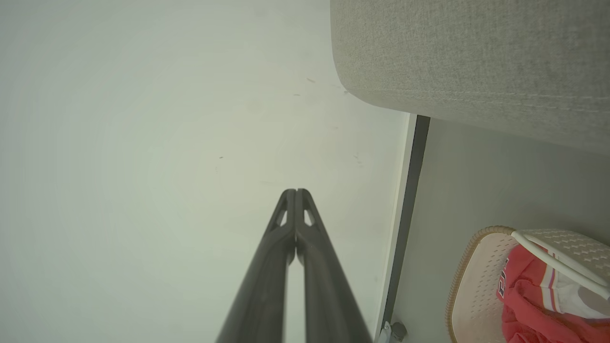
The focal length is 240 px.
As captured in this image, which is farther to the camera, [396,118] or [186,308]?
[186,308]

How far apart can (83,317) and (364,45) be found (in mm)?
1209

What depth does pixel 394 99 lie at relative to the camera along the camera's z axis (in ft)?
0.941

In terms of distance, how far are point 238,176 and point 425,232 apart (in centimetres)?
60.4

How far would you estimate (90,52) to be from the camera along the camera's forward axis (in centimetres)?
47.4

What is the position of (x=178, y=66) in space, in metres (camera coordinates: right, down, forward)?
(-0.289, -0.281, 0.516)

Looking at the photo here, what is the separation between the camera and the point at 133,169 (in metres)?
0.601

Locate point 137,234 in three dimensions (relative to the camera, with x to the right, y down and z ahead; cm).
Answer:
(-50.8, 13.8, 68.5)

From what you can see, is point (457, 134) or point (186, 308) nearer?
point (457, 134)

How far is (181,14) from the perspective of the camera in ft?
1.556

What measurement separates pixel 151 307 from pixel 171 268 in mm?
208

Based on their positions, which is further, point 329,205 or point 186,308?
point 186,308

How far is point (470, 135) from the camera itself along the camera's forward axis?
0.533 metres

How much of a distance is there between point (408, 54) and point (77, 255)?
3.239 feet

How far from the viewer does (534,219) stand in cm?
41.4

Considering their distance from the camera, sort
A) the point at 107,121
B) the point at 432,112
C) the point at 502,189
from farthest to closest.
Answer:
the point at 107,121 → the point at 502,189 → the point at 432,112

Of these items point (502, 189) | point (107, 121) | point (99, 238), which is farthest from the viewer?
point (99, 238)

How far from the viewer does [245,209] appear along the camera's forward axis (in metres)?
0.700

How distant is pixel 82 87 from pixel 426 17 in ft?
2.289

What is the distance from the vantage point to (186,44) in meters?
0.500

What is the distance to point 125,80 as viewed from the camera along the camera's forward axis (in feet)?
1.680

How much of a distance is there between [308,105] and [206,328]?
928 mm

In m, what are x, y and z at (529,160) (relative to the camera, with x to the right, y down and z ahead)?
(0.416, -0.054, 0.410)
